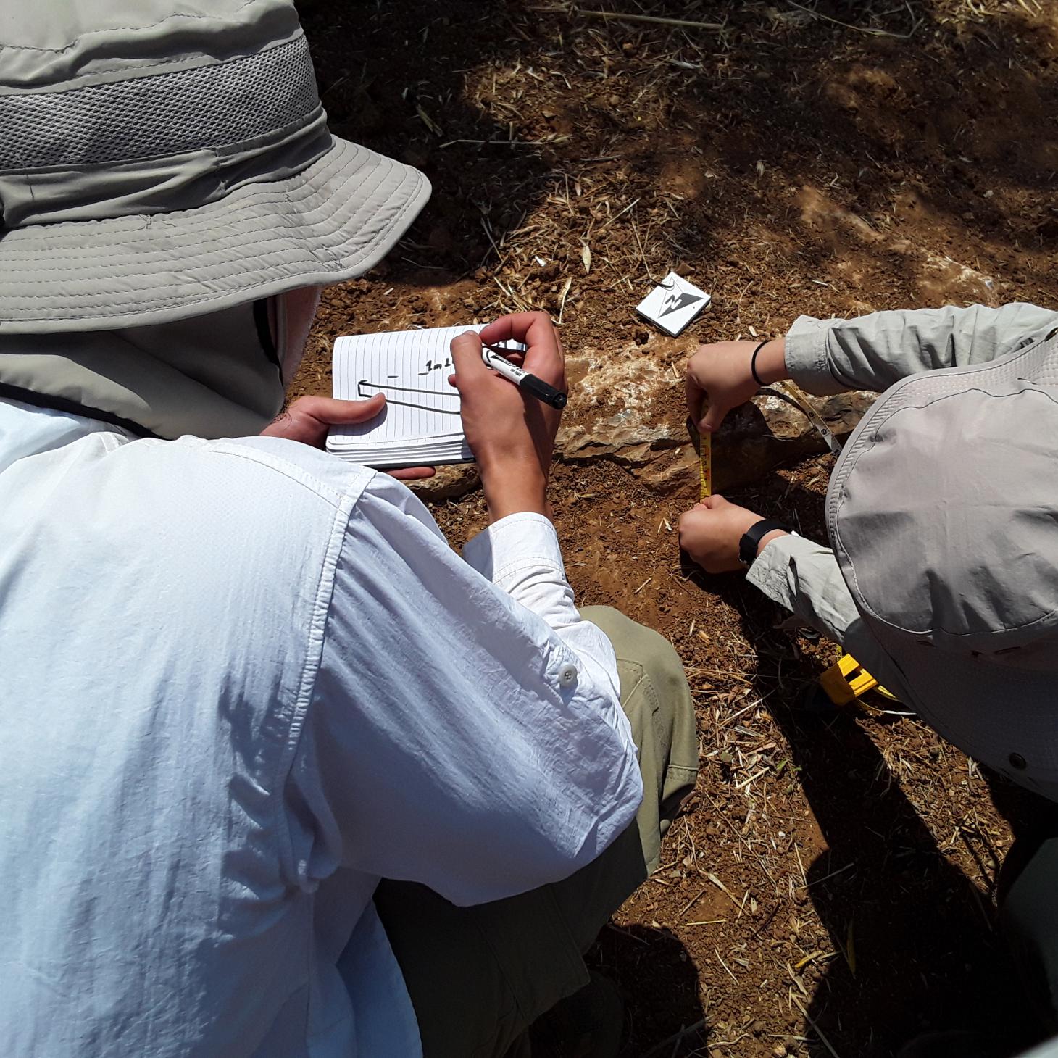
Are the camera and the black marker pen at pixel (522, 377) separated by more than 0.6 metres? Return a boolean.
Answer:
true
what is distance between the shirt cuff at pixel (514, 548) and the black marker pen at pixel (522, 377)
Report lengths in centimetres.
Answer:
18.7 centimetres
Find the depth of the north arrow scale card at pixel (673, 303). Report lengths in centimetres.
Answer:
127.0 centimetres
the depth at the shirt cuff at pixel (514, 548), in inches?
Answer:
33.3 inches
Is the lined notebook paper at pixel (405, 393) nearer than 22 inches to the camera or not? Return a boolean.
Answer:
false
